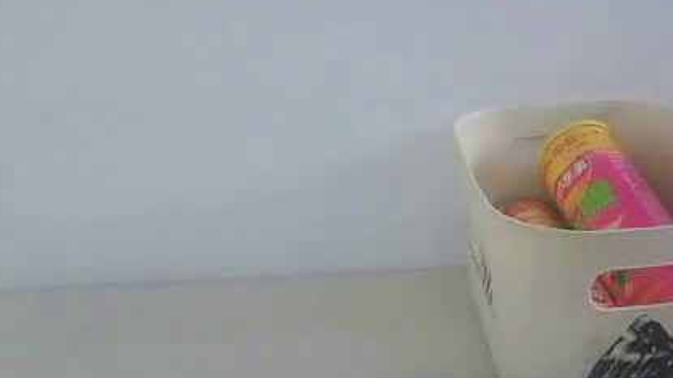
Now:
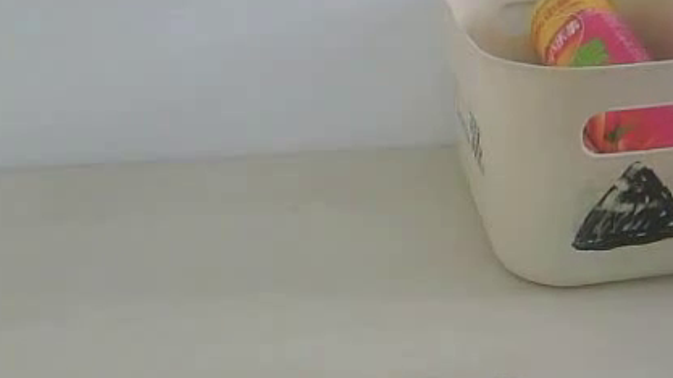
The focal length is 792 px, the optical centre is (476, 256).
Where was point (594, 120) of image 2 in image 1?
[602, 277]
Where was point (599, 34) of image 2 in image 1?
[606, 175]
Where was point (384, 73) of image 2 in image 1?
[398, 201]
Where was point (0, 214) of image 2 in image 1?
[20, 339]
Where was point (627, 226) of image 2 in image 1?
[634, 374]
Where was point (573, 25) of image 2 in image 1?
[581, 164]
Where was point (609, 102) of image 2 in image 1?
[616, 262]
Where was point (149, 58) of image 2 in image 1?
[172, 188]
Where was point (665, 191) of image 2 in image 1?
[672, 342]
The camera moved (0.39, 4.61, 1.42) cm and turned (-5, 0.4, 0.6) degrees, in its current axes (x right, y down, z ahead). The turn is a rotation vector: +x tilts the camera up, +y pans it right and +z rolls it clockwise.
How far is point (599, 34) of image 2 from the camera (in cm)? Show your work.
Same point in image 1: (606, 175)
Lens distortion: small
Corrected for the turn = (606, 175) rotated by (5, -0.4, -0.6) degrees = (601, 103)
Shift in y = 103 - 34 = 69 px
Pixels from centre = 103 - 256 = -153 px
Depth = (focal length * move down - pixels from centre * move ahead) / shift = (792 * 4.61 - (-153) * 1.42) / 69 = (3651.12 - (-217.26)) / 69 = 3868.38 / 69 = 56.1 cm
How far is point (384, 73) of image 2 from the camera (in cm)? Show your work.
Same point in image 1: (398, 201)
Lens distortion: small
Corrected for the turn = (398, 201) rotated by (5, -0.4, -0.6) degrees = (391, 132)
Shift in y = 132 - 73 = 59 px
Pixels from centre = 132 - 256 = -124 px
Depth = (focal length * move down - pixels from centre * move ahead) / shift = (792 * 4.61 - (-124) * 1.42) / 59 = (3651.12 - (-176.08)) / 59 = 3827.2 / 59 = 64.9 cm
